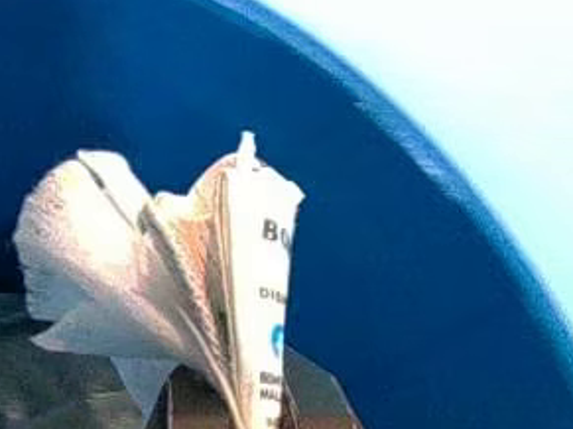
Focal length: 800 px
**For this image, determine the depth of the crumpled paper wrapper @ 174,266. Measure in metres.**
Maybe 0.097 m.

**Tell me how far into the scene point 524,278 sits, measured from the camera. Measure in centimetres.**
I'd say 26.8 cm.

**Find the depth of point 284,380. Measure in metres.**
Close to 0.089 m.

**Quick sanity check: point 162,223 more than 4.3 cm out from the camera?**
Yep

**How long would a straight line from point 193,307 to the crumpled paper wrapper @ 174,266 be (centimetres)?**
My estimate is 0.7 cm.

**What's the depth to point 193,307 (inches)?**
The depth is 3.7 in.

